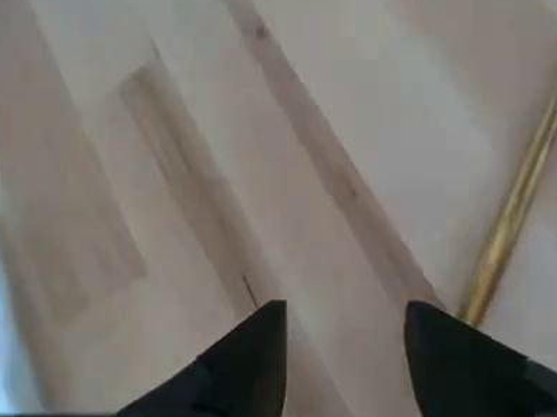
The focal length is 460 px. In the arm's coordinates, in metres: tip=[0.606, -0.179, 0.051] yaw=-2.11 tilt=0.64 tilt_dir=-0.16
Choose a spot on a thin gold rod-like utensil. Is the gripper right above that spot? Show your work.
Thin gold rod-like utensil: at (534, 160)
Where the gripper would land: (380, 331)
Error right in the picture ≈ 0.052 m
Error up in the picture ≈ 0.056 m
Picture right, in the arm's axes = (cos(yaw), sin(yaw)) = (cos(-2.11), sin(-2.11)) = (-0.513, -0.858)
Picture up, in the arm's axes = (-sin(yaw), cos(yaw)) = (0.858, -0.513)
Move = error right * picture right + error up * picture up = 0.052 * (-0.513, -0.858) + 0.056 * (0.858, -0.513) = (0.021, -0.073) m
Target = tip + move = (0.606, -0.179) + (0.021, -0.073) = (0.627, -0.252) m
Length of the move = sqrt(0.021^2 + (-0.073)^2) = 0.076 m
Lined up (within 0.02 m)? 0.076 >= 0.02, so no
